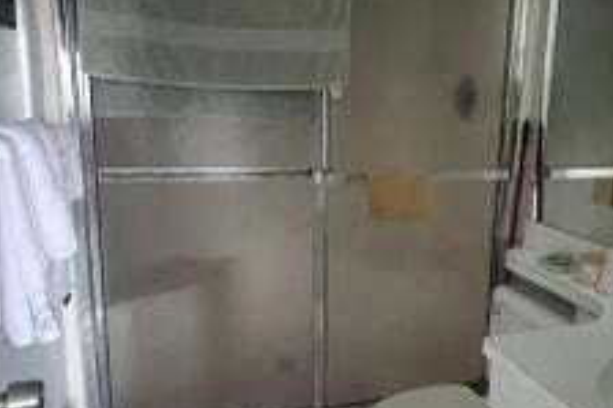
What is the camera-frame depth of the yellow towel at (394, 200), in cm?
190.4
